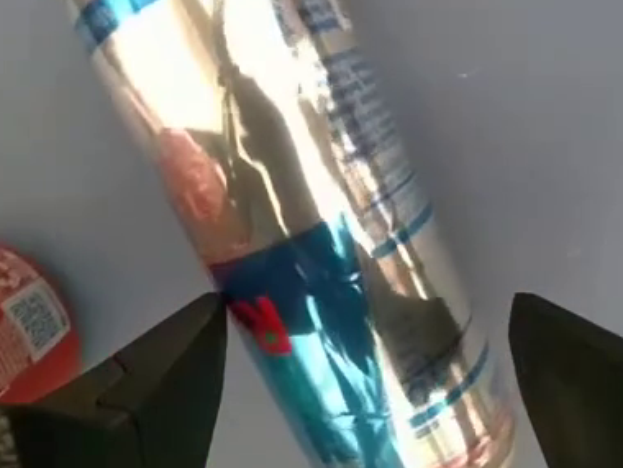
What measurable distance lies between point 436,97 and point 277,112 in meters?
0.062

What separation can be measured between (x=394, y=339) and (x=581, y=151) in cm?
7.9

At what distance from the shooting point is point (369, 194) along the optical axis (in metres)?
0.093

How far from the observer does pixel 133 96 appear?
3.61 inches

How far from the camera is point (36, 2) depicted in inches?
5.27

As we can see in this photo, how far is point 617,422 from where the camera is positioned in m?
0.072

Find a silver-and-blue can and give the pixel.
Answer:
(284, 211)

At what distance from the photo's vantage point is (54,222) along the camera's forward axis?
0.148m

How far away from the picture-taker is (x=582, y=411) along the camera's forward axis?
0.259ft

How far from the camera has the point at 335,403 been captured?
0.100 m

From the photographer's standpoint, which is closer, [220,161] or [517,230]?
[220,161]

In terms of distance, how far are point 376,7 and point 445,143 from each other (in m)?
0.038

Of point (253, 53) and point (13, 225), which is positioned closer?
point (253, 53)

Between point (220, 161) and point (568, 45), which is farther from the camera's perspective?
point (568, 45)

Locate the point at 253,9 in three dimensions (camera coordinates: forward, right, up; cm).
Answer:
(8.6, -0.9, 3.7)

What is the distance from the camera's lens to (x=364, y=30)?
0.432 ft

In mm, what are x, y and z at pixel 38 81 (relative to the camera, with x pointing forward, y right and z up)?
(139, -72, 40)

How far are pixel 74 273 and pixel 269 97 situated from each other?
0.095 metres
